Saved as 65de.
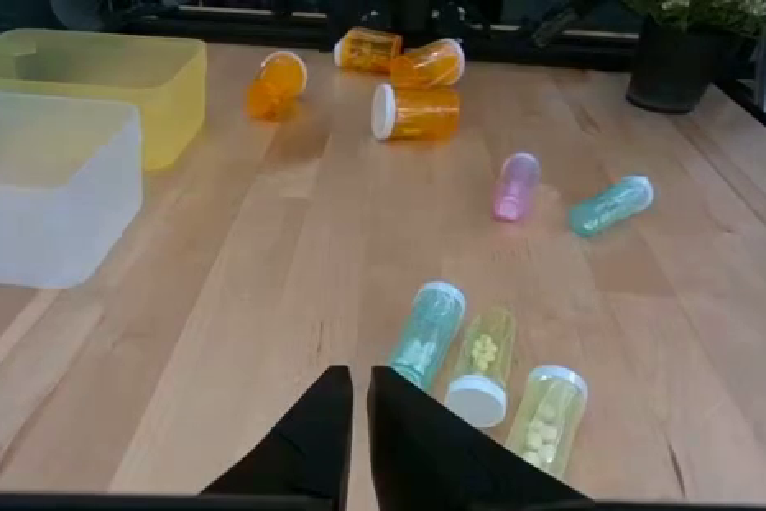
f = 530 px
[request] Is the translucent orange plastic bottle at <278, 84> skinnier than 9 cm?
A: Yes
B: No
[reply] A
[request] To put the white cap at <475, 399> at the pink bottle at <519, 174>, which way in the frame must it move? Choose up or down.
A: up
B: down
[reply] A
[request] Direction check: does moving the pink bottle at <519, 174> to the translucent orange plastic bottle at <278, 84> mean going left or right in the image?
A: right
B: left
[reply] B
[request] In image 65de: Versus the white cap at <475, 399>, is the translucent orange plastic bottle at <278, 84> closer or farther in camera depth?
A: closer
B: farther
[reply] B
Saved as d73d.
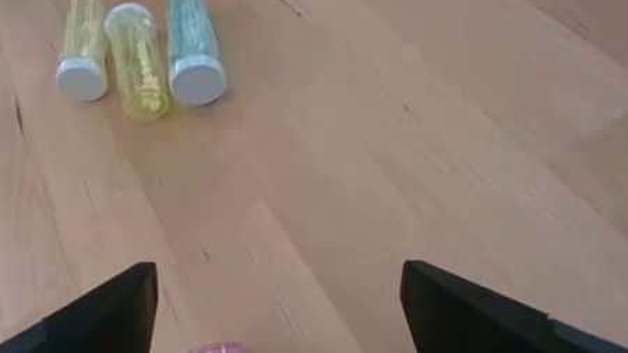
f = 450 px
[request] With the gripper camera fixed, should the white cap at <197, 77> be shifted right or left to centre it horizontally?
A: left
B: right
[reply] B
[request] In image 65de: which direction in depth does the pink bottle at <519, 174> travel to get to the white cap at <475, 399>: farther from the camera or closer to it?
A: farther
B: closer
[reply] B
